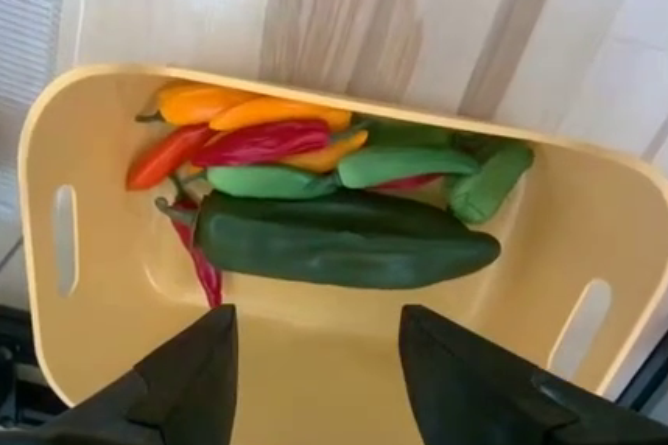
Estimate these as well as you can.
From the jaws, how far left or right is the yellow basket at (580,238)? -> right by 10.5 centimeters
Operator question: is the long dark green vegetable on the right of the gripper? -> yep
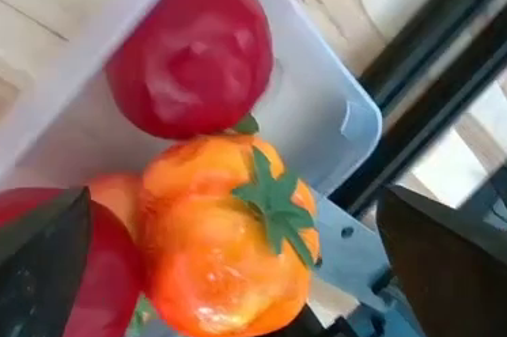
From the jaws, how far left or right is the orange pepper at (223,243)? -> left by 0.1 centimeters
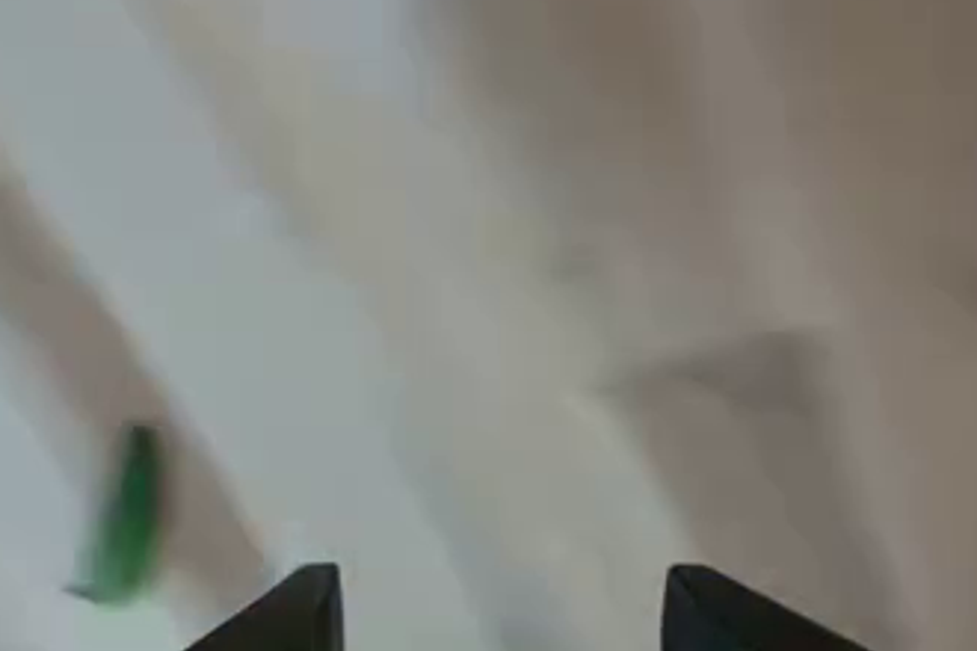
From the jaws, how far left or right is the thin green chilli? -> left by 8.1 centimeters
